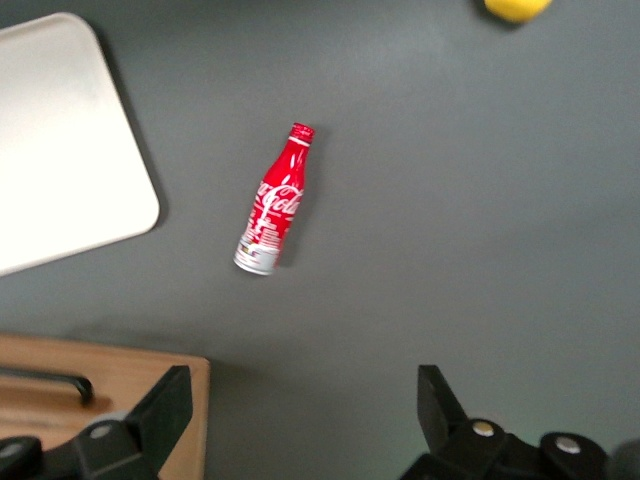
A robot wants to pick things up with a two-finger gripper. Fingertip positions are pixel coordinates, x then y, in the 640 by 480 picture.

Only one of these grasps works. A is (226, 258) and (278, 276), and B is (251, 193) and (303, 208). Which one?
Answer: B

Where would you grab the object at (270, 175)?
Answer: [[251, 188], [305, 210]]

